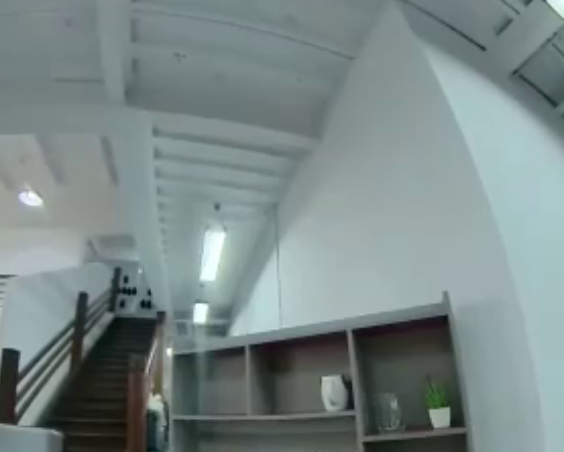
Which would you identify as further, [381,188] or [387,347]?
[381,188]

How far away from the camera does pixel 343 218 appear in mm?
1582

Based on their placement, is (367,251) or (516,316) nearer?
(516,316)

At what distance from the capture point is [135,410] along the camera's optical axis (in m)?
2.796

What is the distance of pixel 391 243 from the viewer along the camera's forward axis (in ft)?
3.694

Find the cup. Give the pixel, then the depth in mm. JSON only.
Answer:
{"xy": [334, 393], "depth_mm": 698}

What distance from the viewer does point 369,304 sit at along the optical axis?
3.950 feet

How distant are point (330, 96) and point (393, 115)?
833 millimetres

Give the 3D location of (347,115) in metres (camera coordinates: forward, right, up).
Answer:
(1.733, 0.357, 0.641)

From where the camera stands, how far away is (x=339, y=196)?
5.495ft

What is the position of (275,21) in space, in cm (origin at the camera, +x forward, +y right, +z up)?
(159.3, -5.1, 111.2)

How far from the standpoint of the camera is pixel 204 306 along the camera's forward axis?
4.668 metres

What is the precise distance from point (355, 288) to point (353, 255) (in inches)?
6.24

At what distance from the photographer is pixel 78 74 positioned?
1727mm

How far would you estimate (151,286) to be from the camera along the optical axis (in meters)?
3.971

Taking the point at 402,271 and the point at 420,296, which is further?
the point at 402,271

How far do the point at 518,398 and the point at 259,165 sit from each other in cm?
234.2

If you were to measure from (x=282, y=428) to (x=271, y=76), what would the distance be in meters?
1.877
